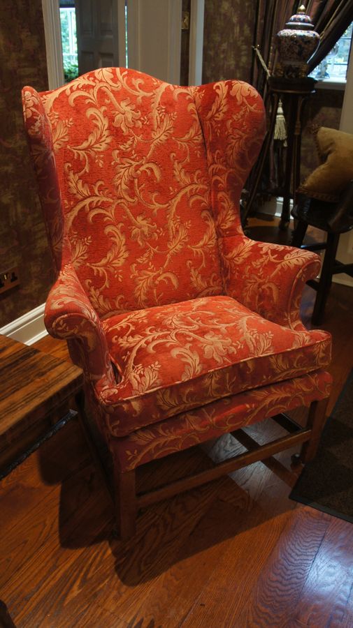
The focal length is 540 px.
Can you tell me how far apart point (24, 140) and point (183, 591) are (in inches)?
63.7

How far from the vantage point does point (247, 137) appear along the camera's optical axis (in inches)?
65.2

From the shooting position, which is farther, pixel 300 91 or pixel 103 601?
pixel 300 91

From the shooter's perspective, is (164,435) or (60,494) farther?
(60,494)

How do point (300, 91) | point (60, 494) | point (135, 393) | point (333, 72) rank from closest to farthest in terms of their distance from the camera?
point (135, 393)
point (60, 494)
point (300, 91)
point (333, 72)

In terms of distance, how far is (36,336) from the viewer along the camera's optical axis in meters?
2.30

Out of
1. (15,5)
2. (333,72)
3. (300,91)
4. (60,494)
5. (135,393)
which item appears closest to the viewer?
(135,393)

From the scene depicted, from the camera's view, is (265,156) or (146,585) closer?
(146,585)

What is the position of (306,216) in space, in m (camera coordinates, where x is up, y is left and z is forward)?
(0.44, -0.59, 2.42)

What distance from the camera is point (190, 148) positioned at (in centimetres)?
172

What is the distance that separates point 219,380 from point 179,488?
0.32 meters

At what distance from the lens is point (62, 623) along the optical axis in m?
1.23

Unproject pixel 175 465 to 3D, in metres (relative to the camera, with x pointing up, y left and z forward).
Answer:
(-0.47, 0.00, 1.67)

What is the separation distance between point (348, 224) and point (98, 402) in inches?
58.7

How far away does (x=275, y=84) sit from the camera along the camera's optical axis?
3.14 meters

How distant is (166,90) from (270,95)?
1956 millimetres

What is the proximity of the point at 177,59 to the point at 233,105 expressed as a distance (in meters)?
1.47

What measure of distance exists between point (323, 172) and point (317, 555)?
5.23 ft

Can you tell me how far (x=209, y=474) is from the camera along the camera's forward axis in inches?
56.9

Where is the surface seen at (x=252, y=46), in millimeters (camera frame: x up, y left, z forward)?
(1790, -509, 3586)

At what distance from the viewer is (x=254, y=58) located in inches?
142

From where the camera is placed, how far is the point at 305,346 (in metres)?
1.45

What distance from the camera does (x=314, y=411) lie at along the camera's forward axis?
159cm
